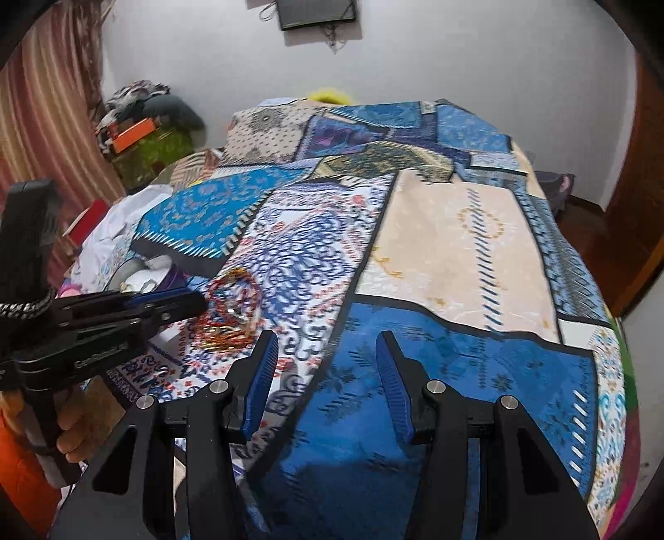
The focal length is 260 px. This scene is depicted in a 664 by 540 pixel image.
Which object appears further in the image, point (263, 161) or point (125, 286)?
point (263, 161)

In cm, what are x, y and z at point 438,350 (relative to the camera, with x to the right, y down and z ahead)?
(6.5, 4.3, 13.0)

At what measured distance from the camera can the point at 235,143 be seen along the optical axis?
58.3 centimetres

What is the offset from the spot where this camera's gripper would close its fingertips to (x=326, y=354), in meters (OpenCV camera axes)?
(0.001, 0.008, 0.011)

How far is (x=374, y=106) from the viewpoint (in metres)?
0.66

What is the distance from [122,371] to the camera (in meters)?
0.13

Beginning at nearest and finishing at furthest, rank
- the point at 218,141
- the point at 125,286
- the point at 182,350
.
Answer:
the point at 182,350
the point at 125,286
the point at 218,141

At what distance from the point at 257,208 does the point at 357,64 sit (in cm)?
125.5

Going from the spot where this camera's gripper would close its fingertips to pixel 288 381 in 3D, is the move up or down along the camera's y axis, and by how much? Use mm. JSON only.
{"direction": "down", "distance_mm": 21}

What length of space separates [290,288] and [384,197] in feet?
0.44

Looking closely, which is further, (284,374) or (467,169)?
(467,169)

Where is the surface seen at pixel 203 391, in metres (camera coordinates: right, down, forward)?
(-0.040, 0.039, 0.073)

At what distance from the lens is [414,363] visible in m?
0.09

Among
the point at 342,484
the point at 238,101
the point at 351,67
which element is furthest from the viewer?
the point at 238,101

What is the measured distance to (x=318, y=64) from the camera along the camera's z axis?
103.4 centimetres

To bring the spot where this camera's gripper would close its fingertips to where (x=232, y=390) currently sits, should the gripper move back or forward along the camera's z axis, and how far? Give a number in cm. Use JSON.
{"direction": "back", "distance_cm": 5.4}

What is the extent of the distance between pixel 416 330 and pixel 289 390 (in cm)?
7.9

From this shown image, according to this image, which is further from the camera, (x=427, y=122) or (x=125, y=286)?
(x=427, y=122)

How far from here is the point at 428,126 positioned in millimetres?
551

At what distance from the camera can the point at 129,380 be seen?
0.420 ft

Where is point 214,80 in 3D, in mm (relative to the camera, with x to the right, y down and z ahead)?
(-679, -1212, 1156)

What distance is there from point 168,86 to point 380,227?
1944 mm

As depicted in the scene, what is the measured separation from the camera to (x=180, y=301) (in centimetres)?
15.9

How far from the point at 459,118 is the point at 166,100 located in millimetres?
1592

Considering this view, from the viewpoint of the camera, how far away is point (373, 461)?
85mm

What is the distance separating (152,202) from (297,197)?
814 mm

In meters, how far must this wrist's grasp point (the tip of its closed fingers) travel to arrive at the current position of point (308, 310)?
0.04
